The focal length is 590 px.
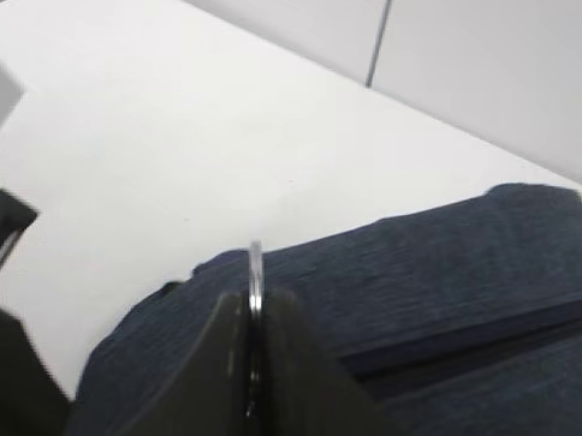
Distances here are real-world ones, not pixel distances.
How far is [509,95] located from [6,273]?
17.41 inches

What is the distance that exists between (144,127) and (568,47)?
36.6cm

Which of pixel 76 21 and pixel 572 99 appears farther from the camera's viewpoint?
pixel 76 21

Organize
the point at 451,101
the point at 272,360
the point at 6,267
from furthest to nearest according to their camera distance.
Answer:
the point at 451,101 > the point at 6,267 > the point at 272,360

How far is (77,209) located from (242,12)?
12.51 inches

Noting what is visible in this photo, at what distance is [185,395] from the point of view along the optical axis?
0.263 ft

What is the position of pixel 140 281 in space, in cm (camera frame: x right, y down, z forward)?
(-11.0, 4.7, 42.7)

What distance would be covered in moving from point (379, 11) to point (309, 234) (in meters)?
0.238

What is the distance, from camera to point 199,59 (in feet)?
2.063

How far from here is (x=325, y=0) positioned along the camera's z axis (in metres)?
0.587

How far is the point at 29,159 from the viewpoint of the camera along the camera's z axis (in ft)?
1.674

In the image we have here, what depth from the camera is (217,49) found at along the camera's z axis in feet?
2.110

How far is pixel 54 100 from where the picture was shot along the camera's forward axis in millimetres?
569

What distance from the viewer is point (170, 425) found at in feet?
0.239

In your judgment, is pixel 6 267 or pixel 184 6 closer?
pixel 6 267

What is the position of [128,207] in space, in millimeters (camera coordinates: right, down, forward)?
(-133, -9, 476)

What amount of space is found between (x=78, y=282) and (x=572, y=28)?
1.393 ft

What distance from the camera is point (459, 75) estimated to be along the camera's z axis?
1.804 ft

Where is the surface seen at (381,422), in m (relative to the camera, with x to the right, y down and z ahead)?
(0.011, 0.026, 0.076)

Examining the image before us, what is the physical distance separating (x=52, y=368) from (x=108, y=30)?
1.395 ft

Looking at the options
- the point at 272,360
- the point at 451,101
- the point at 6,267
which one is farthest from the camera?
the point at 451,101

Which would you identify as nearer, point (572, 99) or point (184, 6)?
point (572, 99)

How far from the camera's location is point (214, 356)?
90mm
